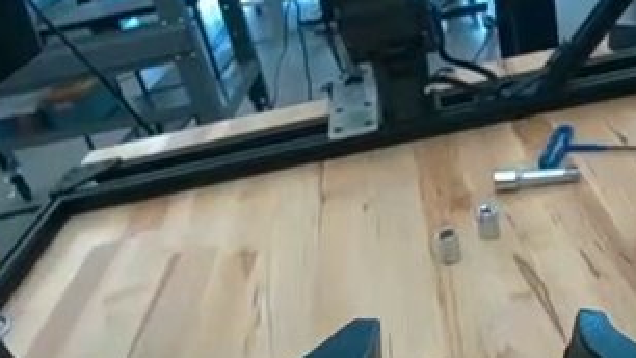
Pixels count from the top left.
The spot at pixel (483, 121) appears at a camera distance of 66.0 centimetres.
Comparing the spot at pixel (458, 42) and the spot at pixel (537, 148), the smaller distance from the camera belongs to the spot at pixel (537, 148).
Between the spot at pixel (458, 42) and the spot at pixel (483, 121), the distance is 296.3 centimetres.
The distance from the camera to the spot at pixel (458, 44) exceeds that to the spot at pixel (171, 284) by 290.3 centimetres.
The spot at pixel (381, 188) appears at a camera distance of 60.1 centimetres.
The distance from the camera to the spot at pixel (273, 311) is 48.2 centimetres.
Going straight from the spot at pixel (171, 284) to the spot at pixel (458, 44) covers 311.9 centimetres.
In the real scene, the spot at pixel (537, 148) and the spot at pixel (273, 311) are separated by 28.1 centimetres, point to point.
